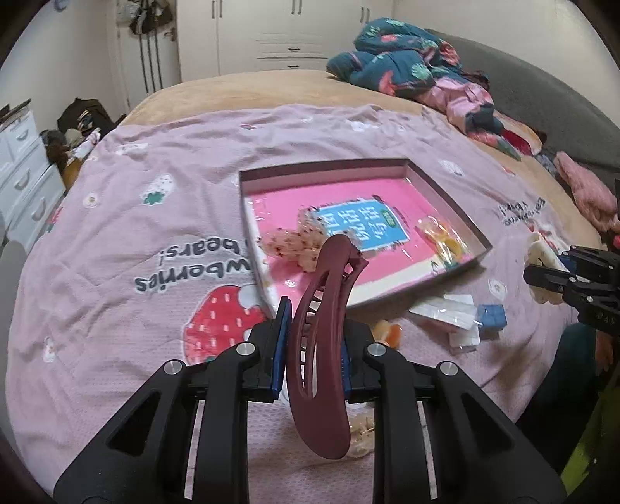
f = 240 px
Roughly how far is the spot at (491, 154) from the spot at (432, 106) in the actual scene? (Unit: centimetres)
approximately 45.8 centimetres

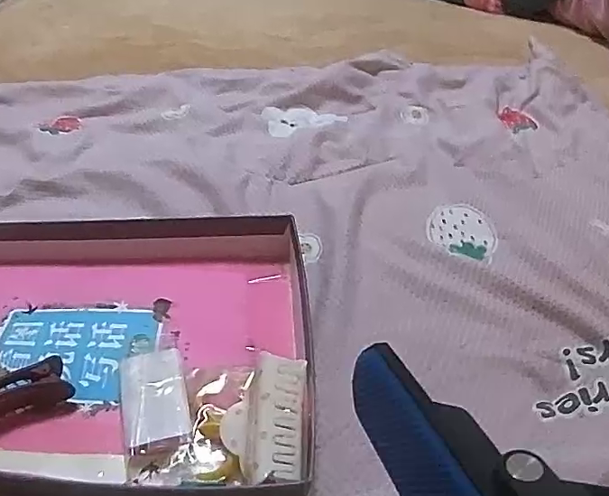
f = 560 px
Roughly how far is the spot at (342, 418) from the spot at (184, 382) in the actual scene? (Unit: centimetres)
approximately 10.1 centimetres

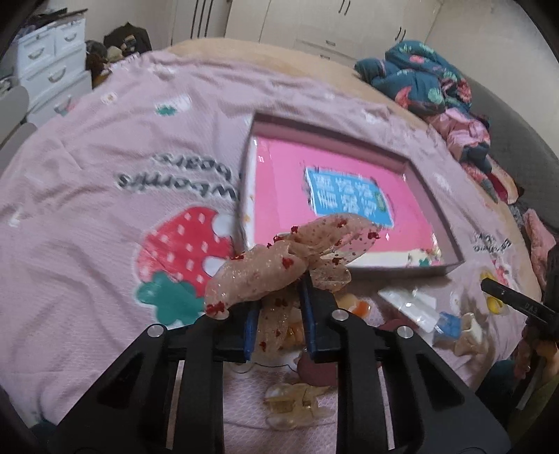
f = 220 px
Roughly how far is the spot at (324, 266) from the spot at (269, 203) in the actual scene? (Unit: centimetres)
approximately 13.9 centimetres

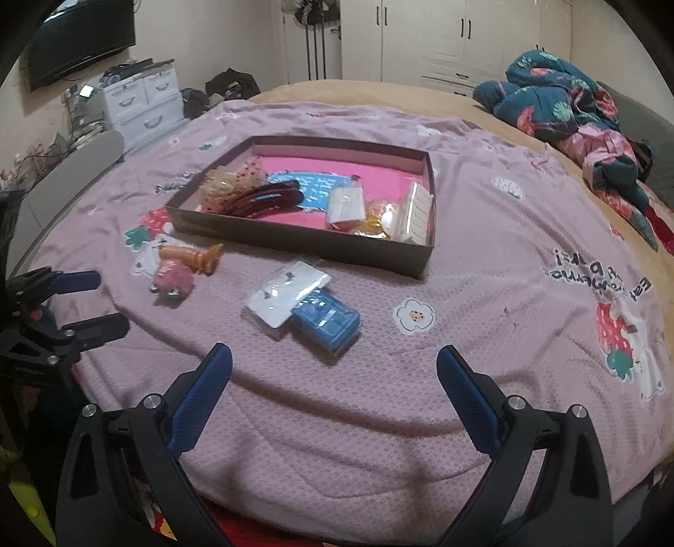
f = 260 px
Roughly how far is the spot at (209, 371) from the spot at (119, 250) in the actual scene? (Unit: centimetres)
approximately 29.4 centimetres

